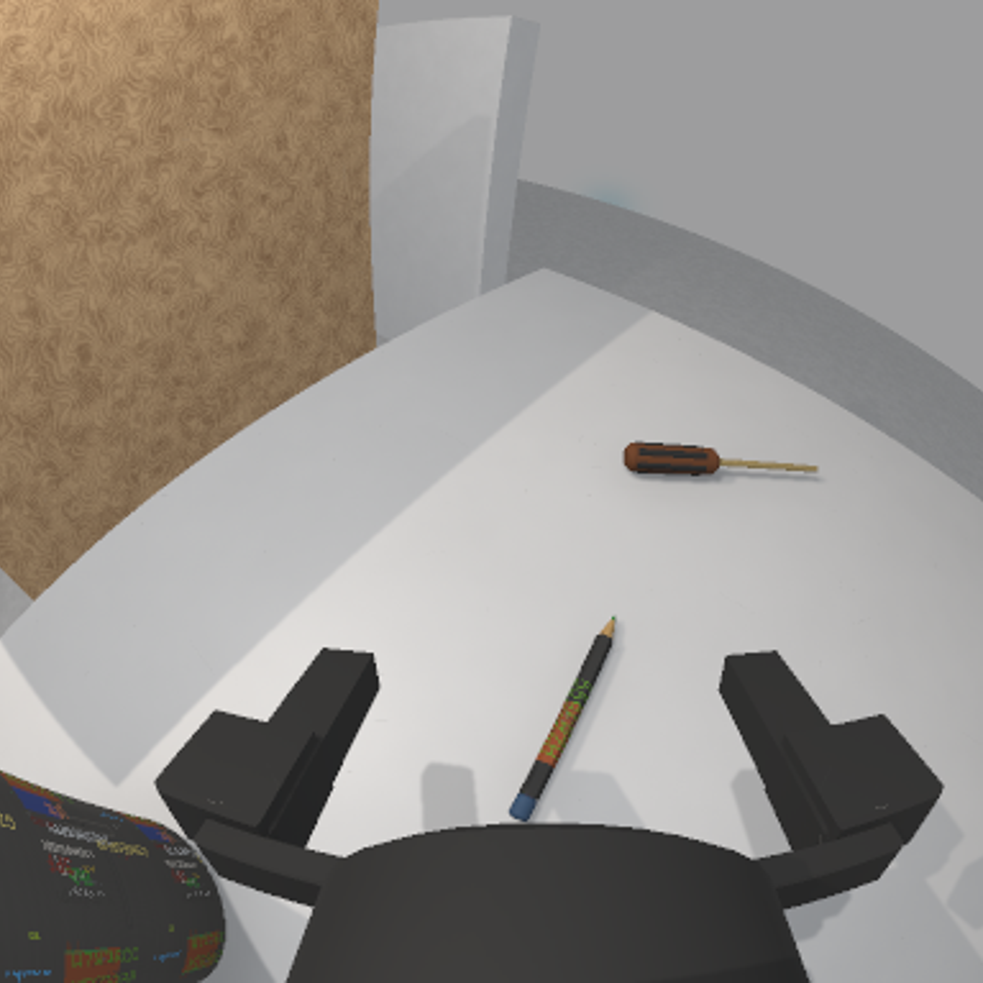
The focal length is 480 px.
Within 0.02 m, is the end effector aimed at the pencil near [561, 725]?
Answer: No.
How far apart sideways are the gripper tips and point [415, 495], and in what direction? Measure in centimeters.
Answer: Left: 6.5 cm.
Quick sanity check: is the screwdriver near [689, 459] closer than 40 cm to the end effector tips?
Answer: Yes.
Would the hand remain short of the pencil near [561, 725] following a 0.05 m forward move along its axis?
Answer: No.
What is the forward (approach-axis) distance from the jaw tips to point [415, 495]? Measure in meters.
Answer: 0.123 m.
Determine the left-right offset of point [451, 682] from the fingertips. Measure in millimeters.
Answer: Left: 37 mm.
